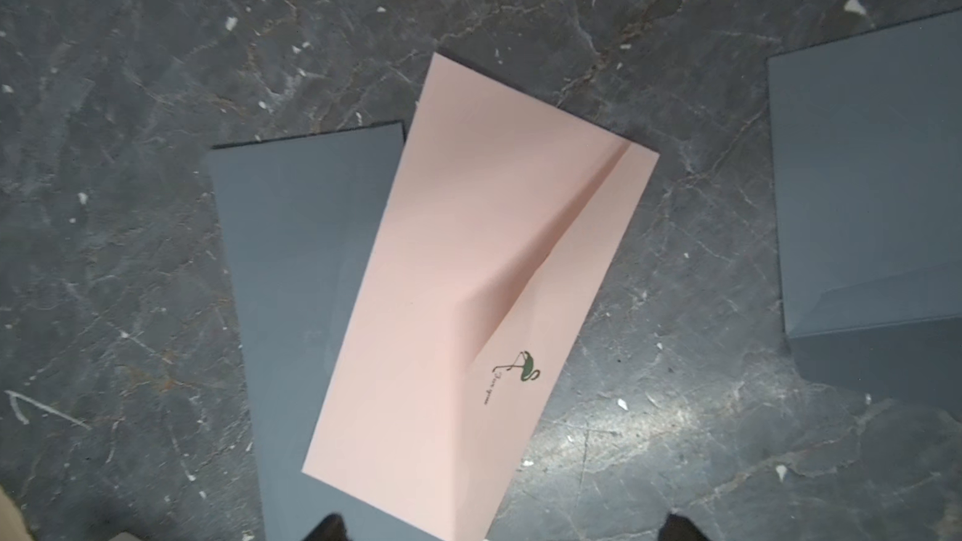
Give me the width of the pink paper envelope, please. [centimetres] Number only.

11.0

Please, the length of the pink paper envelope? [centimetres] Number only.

22.2

